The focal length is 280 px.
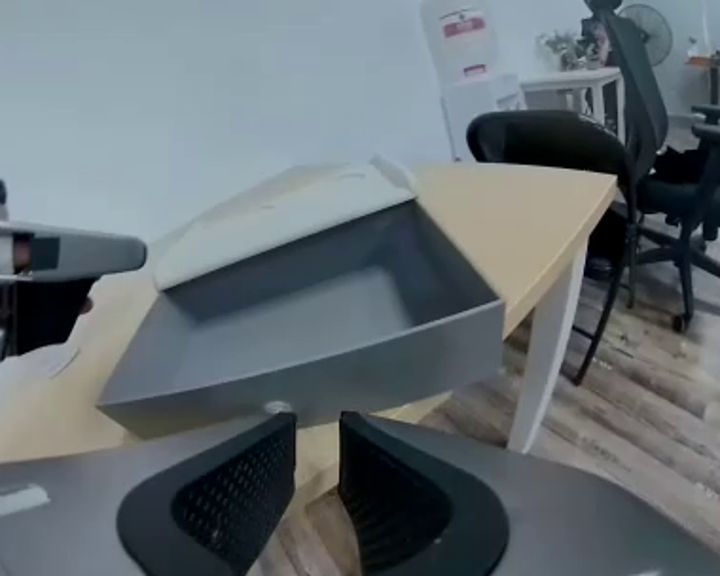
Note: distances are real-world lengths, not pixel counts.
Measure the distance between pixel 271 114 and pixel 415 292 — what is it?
3.273ft

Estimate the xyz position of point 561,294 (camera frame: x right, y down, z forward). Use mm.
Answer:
(279, 10, 361)

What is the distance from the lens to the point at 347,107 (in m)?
1.049

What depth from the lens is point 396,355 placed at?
0.430 ft

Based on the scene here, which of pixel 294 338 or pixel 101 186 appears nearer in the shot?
pixel 294 338

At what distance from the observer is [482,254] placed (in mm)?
244

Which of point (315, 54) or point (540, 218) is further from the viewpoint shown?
point (315, 54)

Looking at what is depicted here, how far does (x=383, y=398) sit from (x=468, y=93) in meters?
1.480

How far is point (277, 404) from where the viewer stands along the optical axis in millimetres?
145

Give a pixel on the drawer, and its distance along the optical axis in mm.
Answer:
(302, 304), 246 mm

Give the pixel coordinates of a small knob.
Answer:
(277,410)

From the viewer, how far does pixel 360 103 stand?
1.073 metres

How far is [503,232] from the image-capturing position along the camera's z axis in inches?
10.29

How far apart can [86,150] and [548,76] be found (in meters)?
2.366

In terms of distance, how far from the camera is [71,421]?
0.202 meters

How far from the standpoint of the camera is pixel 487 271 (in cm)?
22.4

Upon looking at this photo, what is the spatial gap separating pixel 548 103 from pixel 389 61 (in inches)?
58.95

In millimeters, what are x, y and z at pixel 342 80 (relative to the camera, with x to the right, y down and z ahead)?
(-53, -831, 992)

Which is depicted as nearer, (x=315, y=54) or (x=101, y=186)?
(x=101, y=186)
